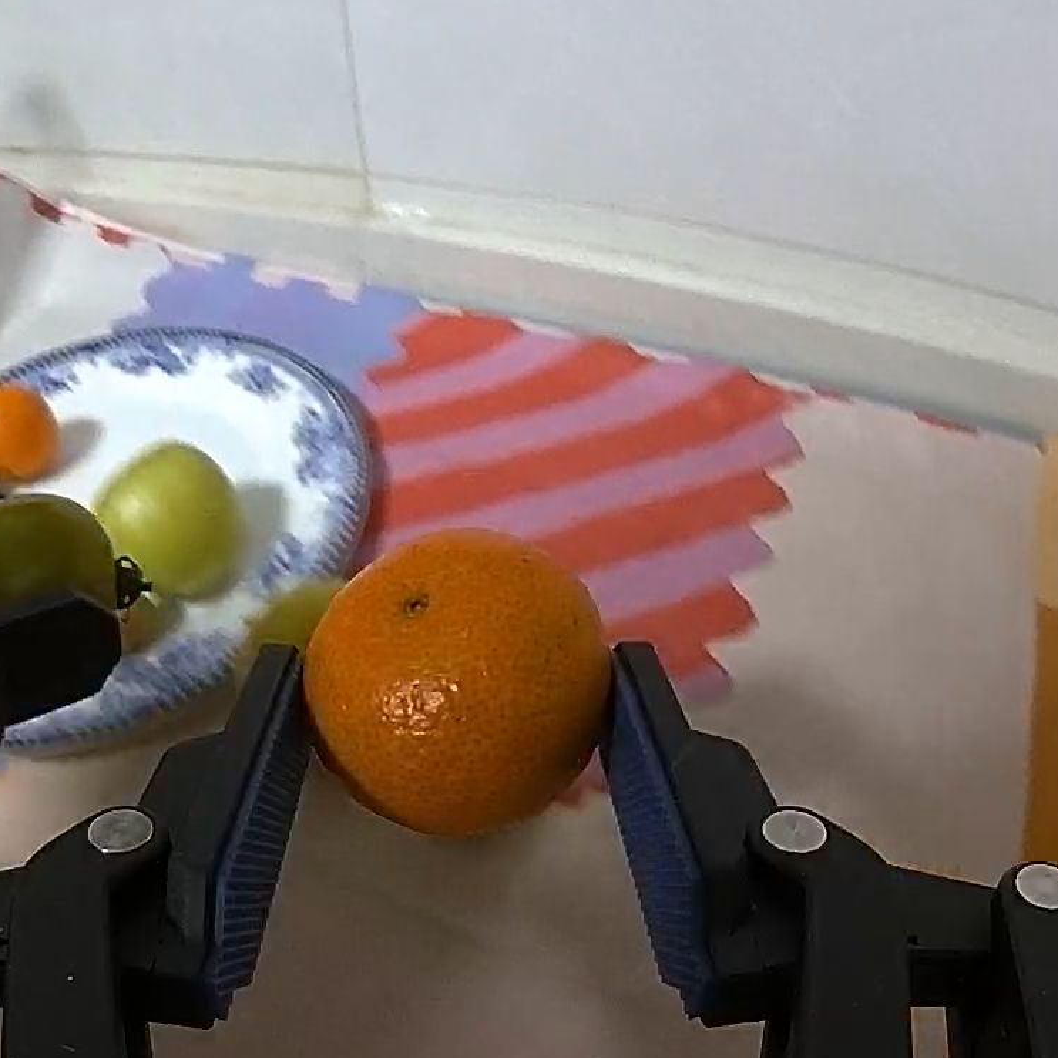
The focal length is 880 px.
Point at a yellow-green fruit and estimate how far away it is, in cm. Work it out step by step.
Position in the image: (168, 513)
Edges: (128, 466), (233, 575)
Apparent size = sqrt((233 - 128)^2 + (575 - 466)^2) = 151 px
True size: about 4.8 cm
Depth = focal length * true size / apparent size = 880 * 4.8 / 151 = 28.0 cm
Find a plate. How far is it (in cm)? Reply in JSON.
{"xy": [247, 403], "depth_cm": 35.1}
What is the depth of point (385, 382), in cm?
36.7
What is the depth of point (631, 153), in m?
0.32
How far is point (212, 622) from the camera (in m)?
0.26
